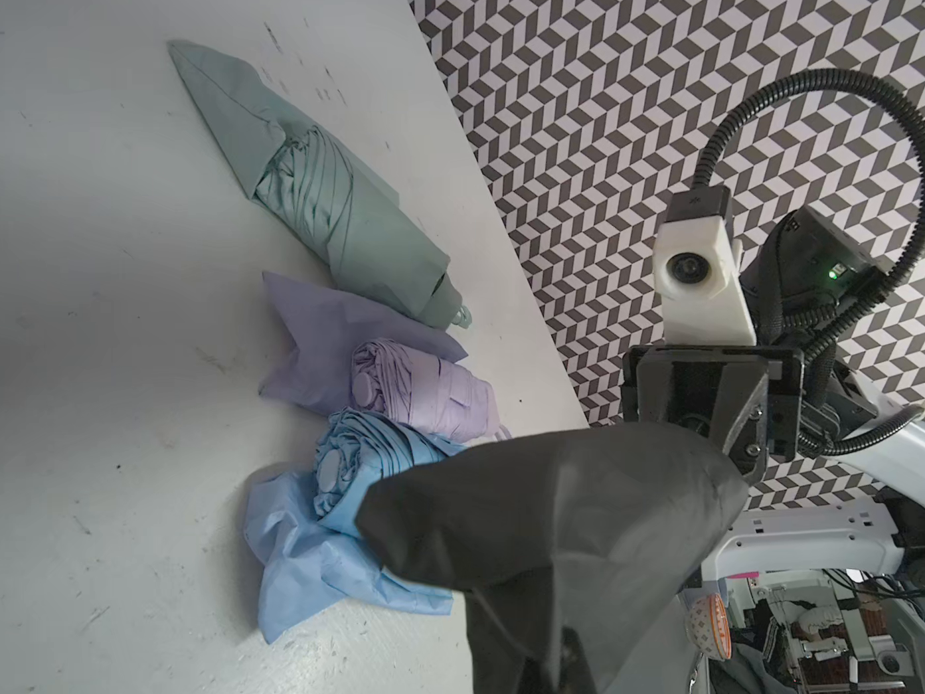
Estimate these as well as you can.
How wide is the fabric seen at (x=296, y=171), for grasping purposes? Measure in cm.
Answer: approximately 6.9cm
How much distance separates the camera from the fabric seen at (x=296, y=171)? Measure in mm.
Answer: approximately 284mm
